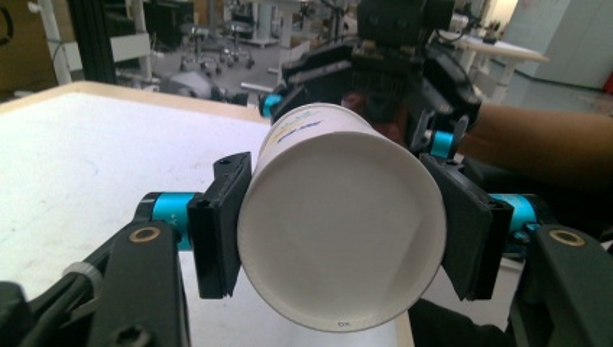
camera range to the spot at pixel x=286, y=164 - 8 centimetres.
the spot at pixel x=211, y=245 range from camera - 8 centimetres.
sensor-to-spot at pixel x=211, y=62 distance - 326 centimetres.
